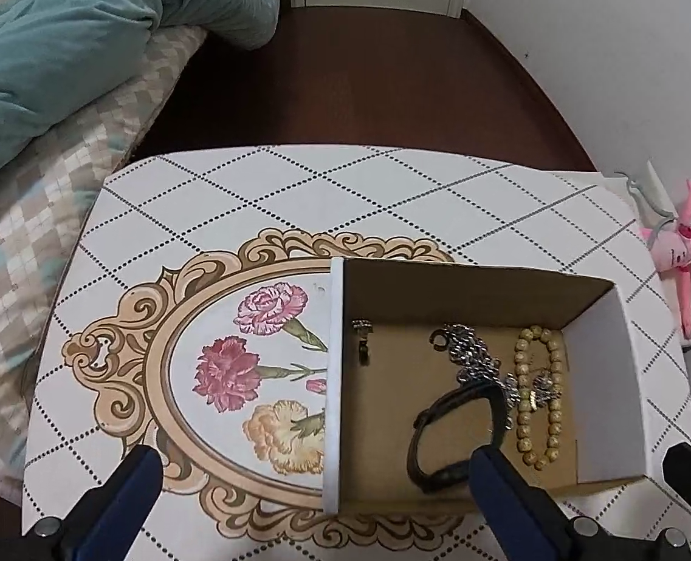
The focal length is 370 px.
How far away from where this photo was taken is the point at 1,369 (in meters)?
0.204

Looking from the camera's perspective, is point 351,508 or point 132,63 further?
point 132,63

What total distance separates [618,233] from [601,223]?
0.076ft

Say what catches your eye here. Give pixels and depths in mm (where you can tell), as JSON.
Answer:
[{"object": "open cardboard box", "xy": [608, 388], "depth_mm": 187}, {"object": "pink plush toy", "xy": [687, 242]}, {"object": "silver chain", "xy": [474, 351]}, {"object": "small earring", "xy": [362, 336], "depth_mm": 238}, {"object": "black watch", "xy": [456, 430], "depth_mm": 211}, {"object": "tan bead bracelet", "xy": [541, 394]}]

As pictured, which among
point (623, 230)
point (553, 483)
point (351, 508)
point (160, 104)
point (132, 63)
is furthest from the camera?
point (160, 104)

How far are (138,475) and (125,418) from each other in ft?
0.509

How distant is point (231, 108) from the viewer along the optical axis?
42.91 inches

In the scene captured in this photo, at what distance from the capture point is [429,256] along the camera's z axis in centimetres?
27.6

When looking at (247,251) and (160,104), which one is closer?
(247,251)

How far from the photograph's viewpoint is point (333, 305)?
6.73 inches

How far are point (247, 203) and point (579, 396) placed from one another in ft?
0.959

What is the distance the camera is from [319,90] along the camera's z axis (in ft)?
3.783

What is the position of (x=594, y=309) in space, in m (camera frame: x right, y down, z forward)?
(0.169, 0.013, 0.212)

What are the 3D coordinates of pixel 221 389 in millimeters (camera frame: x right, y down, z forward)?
(-77, 67, 218)

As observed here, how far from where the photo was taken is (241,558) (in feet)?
0.541

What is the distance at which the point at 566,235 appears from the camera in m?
0.303

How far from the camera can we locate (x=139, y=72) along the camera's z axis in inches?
17.12

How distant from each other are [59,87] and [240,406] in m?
0.382
